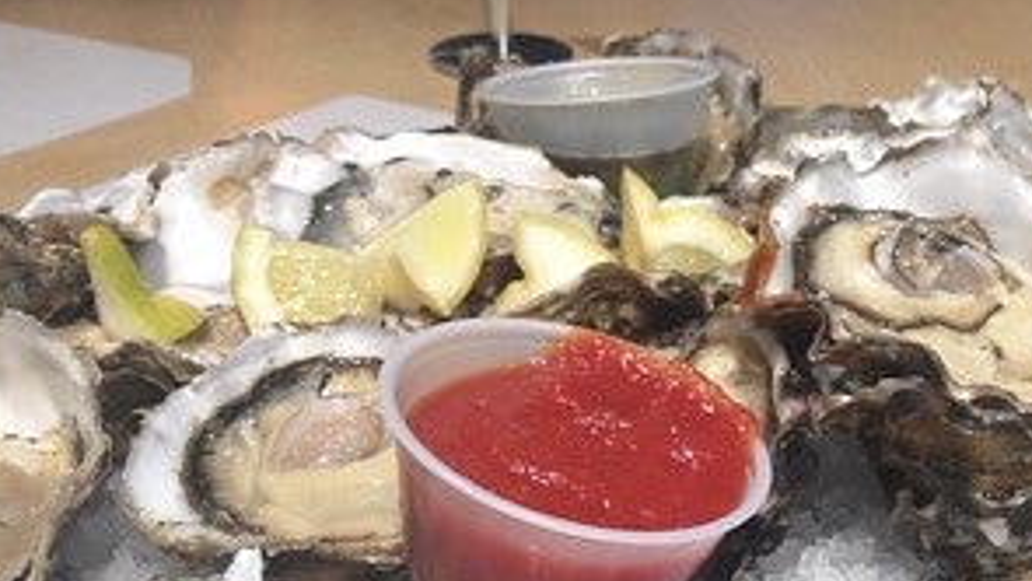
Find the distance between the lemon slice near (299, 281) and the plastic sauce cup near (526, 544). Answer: about 12.2 centimeters
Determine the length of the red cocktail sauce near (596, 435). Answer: about 6.1 centimeters
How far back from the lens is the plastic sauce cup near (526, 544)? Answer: about 44.1 centimeters
